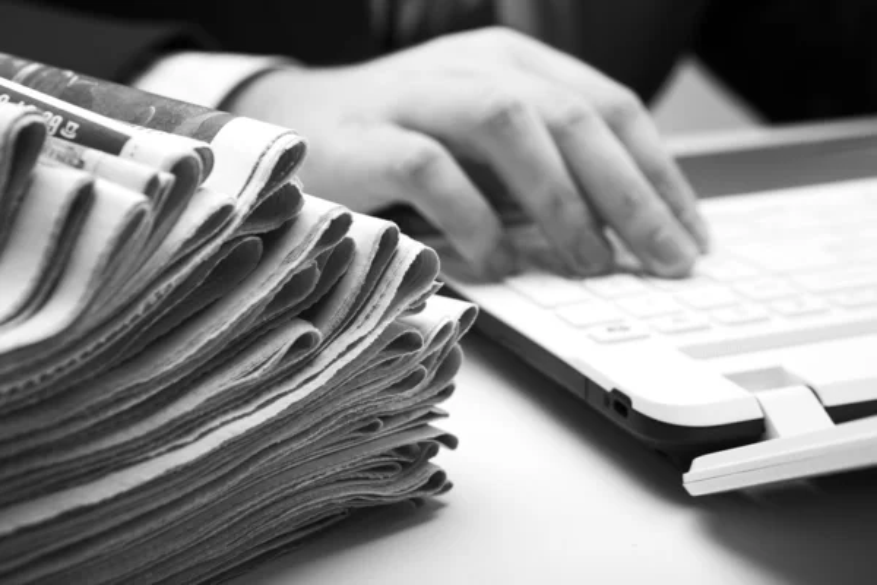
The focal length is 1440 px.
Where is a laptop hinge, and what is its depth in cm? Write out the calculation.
Position in the image: (791, 411)
Endpoints: (762, 407), (830, 419)
Size in pixels = √((830 - 762)² + (419 - 407)²) = 69 px
Real size ≈ 2.0 cm
Depth = focal length · real size / size in pixels = 1440 · 2.0 / 69 = 41.7 cm
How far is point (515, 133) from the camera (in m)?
0.524
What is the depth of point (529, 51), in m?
0.589
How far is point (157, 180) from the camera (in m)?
0.350
